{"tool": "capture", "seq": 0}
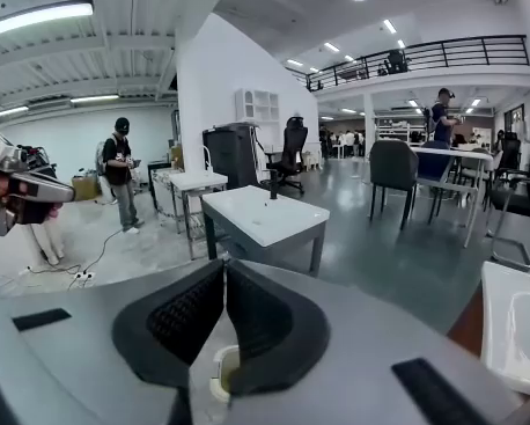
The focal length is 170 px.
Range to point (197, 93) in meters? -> About 1.79 meters.
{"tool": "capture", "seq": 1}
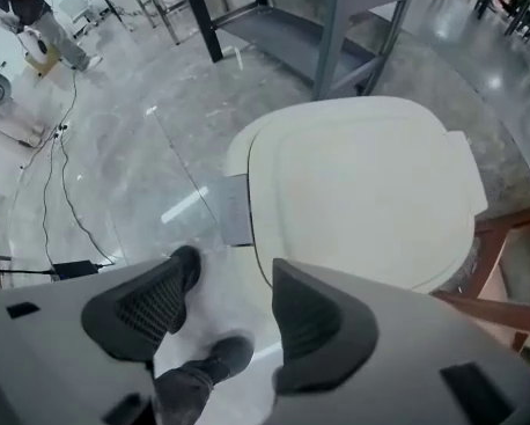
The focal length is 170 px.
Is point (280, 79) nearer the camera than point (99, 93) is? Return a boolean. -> True
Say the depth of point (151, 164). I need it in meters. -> About 0.60 meters.
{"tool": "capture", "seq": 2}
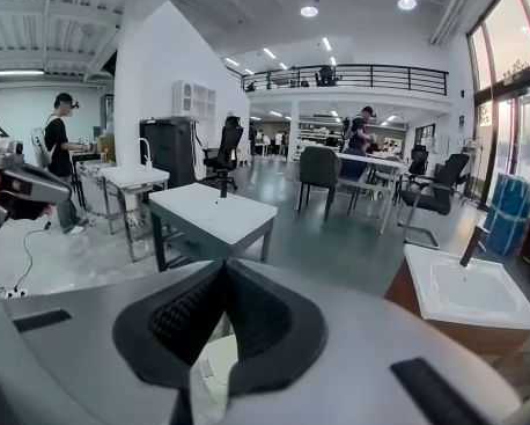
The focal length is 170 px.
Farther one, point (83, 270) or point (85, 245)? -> Point (85, 245).
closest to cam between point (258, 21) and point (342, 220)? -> Point (342, 220).
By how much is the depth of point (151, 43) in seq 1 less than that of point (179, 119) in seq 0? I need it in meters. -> 2.52 meters.
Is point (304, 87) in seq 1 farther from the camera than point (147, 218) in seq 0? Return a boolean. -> False
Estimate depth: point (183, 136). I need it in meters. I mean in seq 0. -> About 1.88 meters.
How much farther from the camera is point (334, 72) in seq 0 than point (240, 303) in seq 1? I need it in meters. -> 4.47 meters.
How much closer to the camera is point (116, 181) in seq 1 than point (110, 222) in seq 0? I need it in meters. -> 1.64 meters.
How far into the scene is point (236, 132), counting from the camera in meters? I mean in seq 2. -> About 2.33 meters.
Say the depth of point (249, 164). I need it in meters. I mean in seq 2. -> About 4.79 meters.
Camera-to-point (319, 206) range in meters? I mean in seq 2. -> About 2.37 meters.
